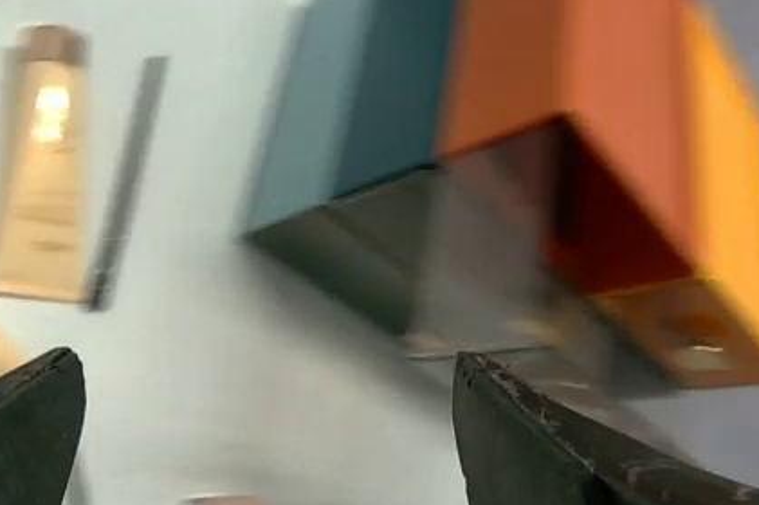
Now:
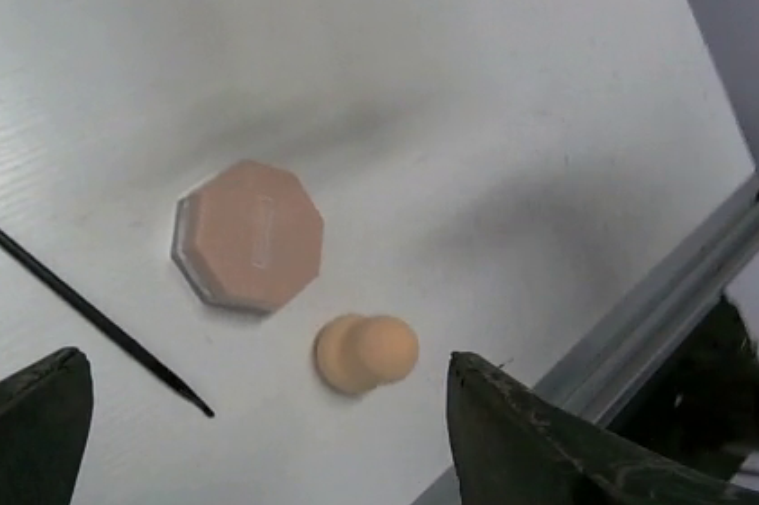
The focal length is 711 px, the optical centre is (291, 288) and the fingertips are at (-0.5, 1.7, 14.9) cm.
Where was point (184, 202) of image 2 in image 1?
[193, 502]
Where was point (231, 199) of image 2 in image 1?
out of view
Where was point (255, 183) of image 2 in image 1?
out of view
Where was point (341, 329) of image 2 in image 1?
out of view
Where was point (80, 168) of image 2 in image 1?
[141, 437]
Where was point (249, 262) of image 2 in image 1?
out of view
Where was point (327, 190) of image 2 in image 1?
out of view
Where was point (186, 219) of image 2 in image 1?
out of view
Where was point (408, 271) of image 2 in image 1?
out of view
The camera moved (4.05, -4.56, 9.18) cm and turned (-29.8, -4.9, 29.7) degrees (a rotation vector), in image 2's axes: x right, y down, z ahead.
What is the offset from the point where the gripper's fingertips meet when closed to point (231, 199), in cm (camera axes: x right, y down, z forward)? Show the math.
Same point in image 1: out of view, so can't triangulate
Depth ≈ 31.3 cm
Right of the camera = (x − centre x) × depth / focal length = (231 − 291) × 31.3 / 711 = -2.6 cm
Down from the camera = (y − centre y) × depth / focal length = (199 − 288) × 31.3 / 711 = -3.9 cm
Offset = (right, down, depth) − fingertips = (-2.6, -3.9, 31.3) − (-0.5, 1.7, 14.9) = (-2.1, -5.6, 16.4) cm
Between the fingers? no
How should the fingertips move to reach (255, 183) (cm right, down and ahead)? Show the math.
Same point in image 1: out of view, so can't triangulate
Depth ≈ 32.0 cm
Right of the camera = (x − centre x) × depth / focal length = (255 − 291) × 32.0 / 711 = -1.6 cm
Down from the camera = (y − centre y) × depth / focal length = (183 − 288) × 32.0 / 711 = -4.7 cm
Offset = (right, down, depth) − fingertips = (-1.6, -4.7, 32.0) − (-0.5, 1.7, 14.9) = (-1.1, -6.4, 17.1) cm
Between the fingers? no
